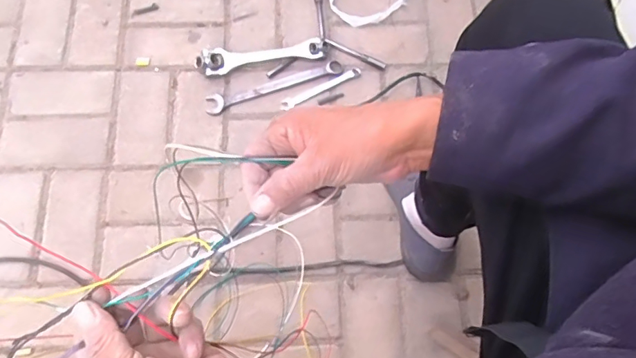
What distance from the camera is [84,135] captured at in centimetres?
88.1

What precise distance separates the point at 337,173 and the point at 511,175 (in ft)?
0.416

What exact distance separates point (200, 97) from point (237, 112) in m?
0.077

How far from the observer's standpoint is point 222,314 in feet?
2.636

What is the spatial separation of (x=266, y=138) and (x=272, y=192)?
43 millimetres

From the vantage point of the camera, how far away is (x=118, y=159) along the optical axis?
869 mm

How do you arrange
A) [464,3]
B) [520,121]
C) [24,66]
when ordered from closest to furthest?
[520,121] < [24,66] < [464,3]

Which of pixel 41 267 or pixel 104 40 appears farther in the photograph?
pixel 104 40

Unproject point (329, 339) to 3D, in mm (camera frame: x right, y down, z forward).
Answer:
(18, 259, 787)

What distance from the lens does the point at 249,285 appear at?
80.7 cm

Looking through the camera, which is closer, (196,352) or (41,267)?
(196,352)

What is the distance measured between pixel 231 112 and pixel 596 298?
75.6 cm

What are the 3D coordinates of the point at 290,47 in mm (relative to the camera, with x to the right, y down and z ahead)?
(-52, -250, 927)

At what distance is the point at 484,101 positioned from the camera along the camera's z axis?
0.321m

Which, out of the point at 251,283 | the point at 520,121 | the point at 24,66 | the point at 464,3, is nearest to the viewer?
the point at 520,121

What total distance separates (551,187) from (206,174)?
0.620m

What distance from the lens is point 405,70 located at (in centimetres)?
95.0

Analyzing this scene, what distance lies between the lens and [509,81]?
32.3 cm

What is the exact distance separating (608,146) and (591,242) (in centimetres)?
8.8

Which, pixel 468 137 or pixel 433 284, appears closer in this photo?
pixel 468 137

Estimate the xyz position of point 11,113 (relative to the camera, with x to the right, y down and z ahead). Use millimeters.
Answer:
(-559, -119, 891)

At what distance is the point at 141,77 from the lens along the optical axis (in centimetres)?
92.4

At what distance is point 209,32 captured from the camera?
962 millimetres
